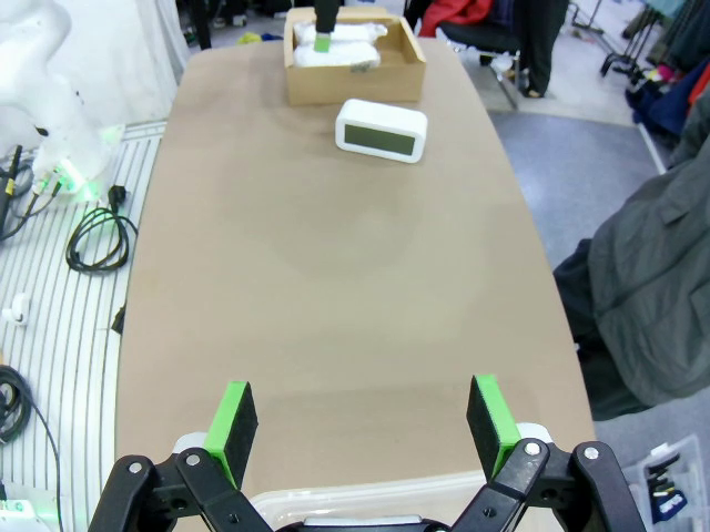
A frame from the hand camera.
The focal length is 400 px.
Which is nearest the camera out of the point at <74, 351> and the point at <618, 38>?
The point at <74, 351>, I think.

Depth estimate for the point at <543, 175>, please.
Approximately 191.3 cm.

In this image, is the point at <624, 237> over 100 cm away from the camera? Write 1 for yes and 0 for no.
0

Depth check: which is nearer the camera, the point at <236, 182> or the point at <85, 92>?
The point at <236, 182> sits closer.

